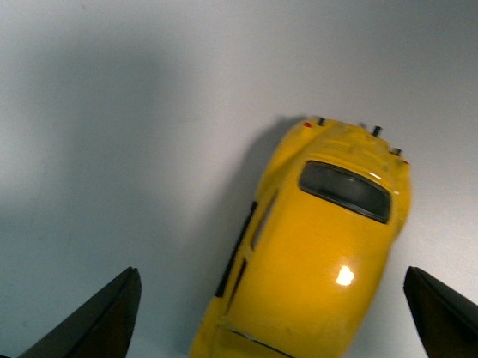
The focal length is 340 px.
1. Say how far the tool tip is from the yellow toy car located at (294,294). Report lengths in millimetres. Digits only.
15
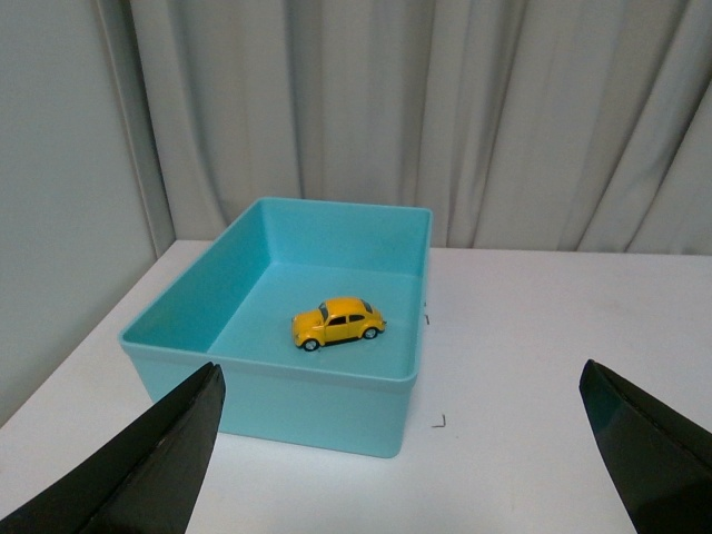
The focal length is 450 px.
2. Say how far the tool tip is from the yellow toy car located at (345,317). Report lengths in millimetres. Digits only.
372
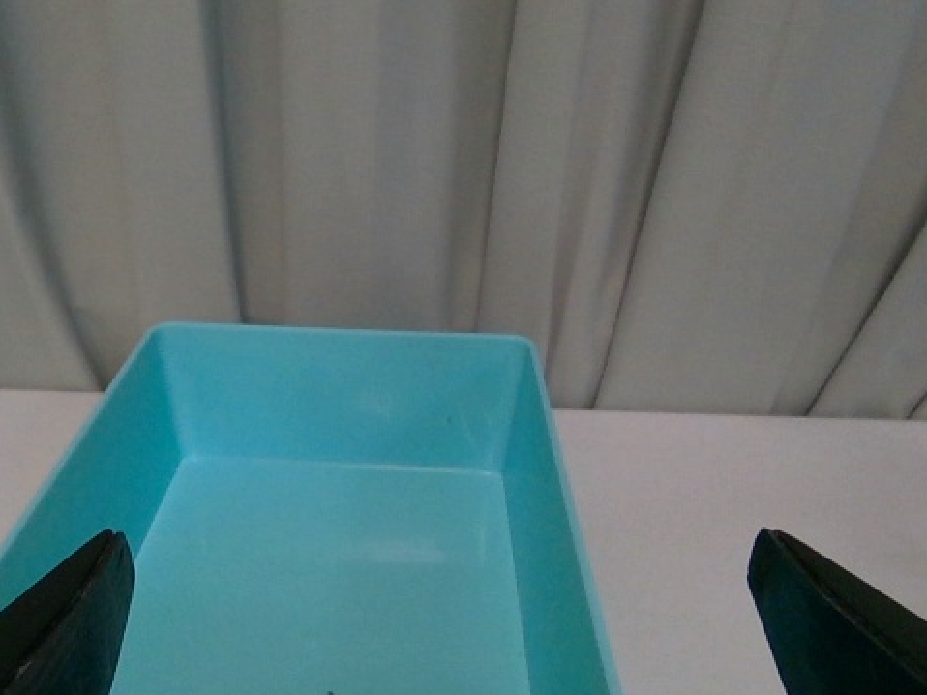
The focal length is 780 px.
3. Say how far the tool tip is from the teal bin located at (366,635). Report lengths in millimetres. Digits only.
321
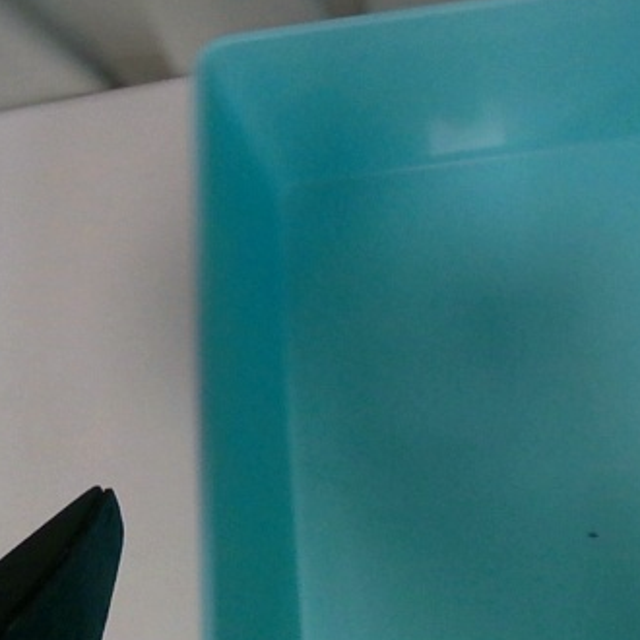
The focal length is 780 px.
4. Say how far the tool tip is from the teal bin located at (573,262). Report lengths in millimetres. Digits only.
272
